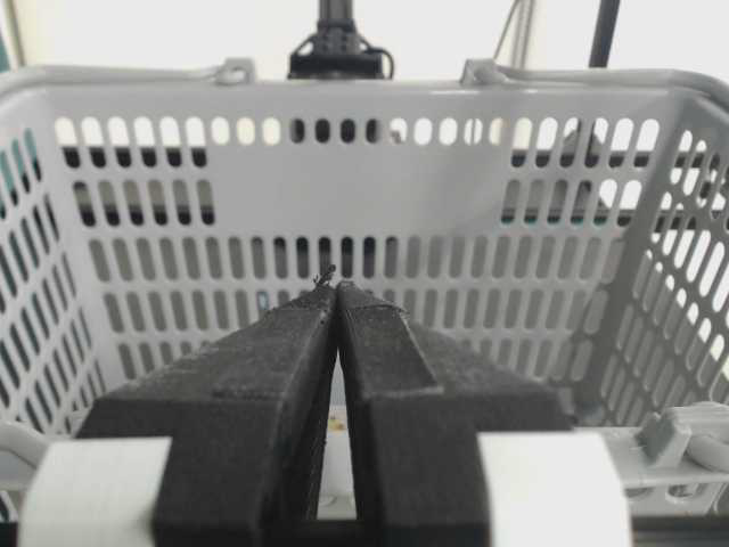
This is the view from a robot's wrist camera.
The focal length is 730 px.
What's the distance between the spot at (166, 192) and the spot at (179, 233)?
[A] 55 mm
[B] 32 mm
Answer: [B] 32 mm
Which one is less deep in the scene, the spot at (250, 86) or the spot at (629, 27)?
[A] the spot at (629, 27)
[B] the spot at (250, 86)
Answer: [B] the spot at (250, 86)
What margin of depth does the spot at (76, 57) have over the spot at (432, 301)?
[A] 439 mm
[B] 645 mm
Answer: [B] 645 mm
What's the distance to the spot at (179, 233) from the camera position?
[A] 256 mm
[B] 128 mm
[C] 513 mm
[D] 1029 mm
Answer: [C] 513 mm
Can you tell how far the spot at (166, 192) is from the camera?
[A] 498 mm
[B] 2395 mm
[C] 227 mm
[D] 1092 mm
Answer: [A] 498 mm
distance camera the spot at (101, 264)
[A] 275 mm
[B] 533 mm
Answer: [B] 533 mm
